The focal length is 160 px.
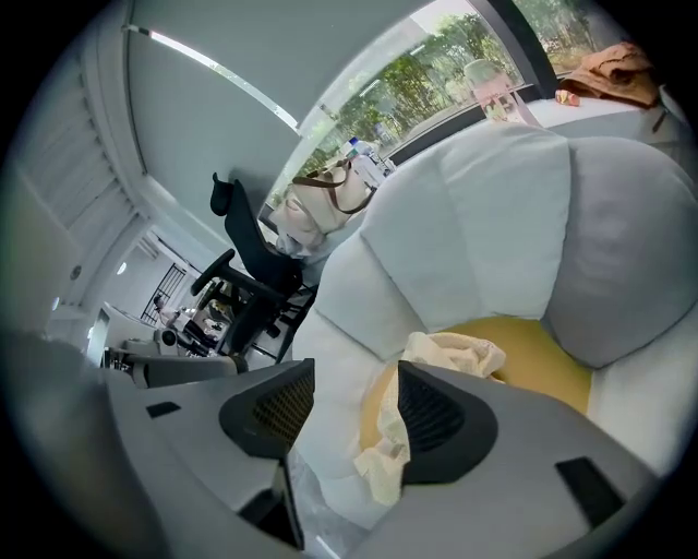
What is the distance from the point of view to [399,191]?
329 millimetres

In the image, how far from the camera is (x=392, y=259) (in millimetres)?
379

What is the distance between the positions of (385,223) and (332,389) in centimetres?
40.0

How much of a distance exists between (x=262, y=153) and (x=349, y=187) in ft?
1.735

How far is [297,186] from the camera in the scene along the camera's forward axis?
23.23 inches

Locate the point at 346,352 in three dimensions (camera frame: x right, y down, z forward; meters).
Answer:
(-0.013, 0.178, 0.390)

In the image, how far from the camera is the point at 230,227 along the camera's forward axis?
38.55 inches

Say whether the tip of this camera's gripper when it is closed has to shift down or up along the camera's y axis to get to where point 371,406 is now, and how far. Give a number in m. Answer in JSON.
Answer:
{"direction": "down", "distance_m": 0.211}

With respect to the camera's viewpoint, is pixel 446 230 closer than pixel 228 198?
Yes

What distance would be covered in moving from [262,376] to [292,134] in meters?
0.857

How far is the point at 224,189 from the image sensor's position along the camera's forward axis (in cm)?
77.5

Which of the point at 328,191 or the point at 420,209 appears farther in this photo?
the point at 328,191

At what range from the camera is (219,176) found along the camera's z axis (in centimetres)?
83.2

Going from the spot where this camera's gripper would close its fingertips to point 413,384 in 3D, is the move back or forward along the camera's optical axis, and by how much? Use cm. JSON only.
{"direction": "back", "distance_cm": 3.1}

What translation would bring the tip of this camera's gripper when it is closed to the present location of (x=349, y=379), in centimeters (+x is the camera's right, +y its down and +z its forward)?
(0.3, 17.0, 23.3)

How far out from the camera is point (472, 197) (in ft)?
0.747

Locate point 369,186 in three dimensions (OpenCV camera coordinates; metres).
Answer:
(0.064, -0.343, 0.544)

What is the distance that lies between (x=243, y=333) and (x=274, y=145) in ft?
2.869

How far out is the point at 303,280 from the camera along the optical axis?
4.020 ft

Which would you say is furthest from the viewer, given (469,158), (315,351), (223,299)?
(223,299)

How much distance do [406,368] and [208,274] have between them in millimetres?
710

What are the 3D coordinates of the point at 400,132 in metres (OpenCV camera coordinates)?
(0.281, -0.844, 0.726)

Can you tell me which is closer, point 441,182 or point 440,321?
point 441,182

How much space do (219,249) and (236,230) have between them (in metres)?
1.119

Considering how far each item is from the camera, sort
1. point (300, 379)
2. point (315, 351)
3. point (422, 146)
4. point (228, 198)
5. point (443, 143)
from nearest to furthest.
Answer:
point (300, 379), point (443, 143), point (315, 351), point (422, 146), point (228, 198)

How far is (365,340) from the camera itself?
1.298 ft

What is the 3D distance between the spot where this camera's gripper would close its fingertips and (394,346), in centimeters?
29.6
